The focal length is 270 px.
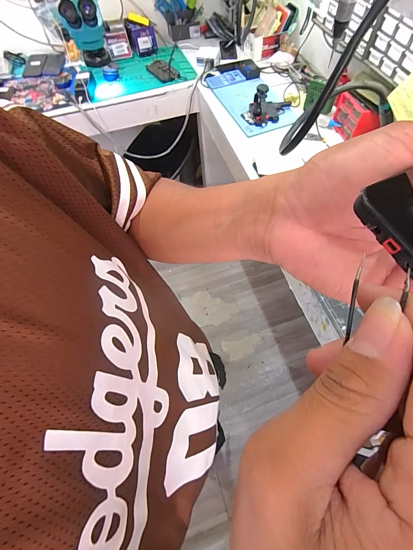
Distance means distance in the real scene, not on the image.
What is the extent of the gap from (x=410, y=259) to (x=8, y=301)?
188 mm

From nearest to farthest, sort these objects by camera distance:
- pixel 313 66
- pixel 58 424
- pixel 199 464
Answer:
pixel 58 424 < pixel 199 464 < pixel 313 66

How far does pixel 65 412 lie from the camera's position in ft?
0.551

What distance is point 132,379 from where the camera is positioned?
21.1 cm

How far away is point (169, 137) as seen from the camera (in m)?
1.395

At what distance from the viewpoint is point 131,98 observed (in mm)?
1050

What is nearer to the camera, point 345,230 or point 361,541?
point 361,541

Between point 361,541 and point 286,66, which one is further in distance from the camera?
point 286,66

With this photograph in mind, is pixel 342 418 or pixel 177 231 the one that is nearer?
pixel 342 418

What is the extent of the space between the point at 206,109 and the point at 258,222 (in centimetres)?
113.2

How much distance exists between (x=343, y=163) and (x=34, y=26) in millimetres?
1482

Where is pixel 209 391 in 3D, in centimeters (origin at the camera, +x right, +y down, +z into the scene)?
(0.7, 14.3, 35.7)

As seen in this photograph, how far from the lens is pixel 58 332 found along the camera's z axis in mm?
167

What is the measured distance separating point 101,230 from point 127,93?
1.141m

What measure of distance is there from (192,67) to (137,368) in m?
1.297

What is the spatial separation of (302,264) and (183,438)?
0.738 feet

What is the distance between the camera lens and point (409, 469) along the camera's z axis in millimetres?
70

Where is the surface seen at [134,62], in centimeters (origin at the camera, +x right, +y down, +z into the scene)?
(-30.3, -92.4, 110.4)

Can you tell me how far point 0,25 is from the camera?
101.6 cm

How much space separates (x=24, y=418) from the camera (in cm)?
15.1

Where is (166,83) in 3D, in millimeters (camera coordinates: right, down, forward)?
(-158, -786, 1041)

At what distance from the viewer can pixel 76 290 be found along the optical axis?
185 millimetres

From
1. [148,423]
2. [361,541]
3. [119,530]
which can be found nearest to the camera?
[361,541]
